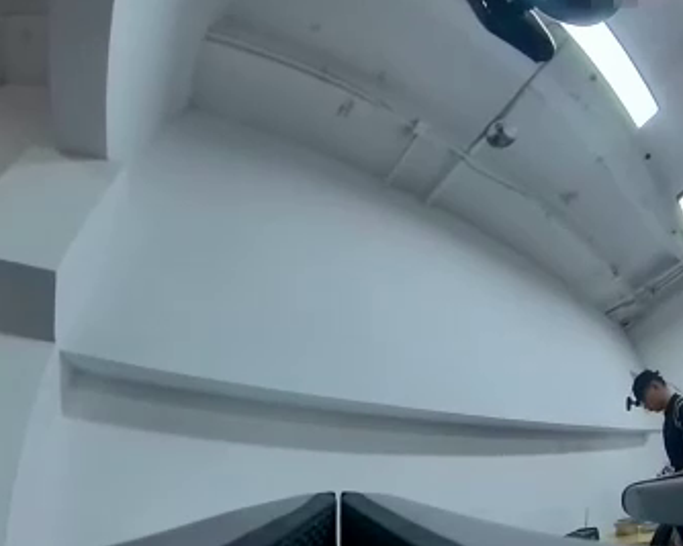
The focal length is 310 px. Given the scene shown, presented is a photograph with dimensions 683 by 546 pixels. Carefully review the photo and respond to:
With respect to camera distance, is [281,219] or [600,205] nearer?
[281,219]

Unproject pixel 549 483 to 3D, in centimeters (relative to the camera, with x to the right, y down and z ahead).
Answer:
(129.9, 121.7, 139.3)

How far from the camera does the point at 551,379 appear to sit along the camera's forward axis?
177.3cm

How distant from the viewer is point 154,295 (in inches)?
36.65

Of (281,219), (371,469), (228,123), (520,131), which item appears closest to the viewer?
(371,469)

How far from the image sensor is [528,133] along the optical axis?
87.49 inches

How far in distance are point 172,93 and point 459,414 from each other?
2.12m

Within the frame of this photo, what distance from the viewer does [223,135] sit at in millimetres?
1733

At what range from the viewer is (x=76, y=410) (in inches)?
27.98

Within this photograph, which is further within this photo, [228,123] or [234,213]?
[228,123]

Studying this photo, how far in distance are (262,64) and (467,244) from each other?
71.44 inches

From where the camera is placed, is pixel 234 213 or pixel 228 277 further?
pixel 234 213

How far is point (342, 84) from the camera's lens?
1.80 meters

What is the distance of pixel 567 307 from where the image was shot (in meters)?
2.75

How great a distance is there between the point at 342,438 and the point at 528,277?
94.15 inches

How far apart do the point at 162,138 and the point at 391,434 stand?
1.84 metres

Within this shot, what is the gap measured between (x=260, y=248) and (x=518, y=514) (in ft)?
6.03

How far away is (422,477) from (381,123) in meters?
2.02

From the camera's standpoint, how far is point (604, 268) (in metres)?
2.97

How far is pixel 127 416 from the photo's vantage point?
0.78 meters

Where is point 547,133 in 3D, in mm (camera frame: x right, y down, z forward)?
(1608, -1174, 2212)

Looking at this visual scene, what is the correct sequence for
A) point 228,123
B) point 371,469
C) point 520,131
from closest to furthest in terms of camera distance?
1. point 371,469
2. point 228,123
3. point 520,131

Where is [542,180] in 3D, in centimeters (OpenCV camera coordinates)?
(175.3, -87.7, 250.5)
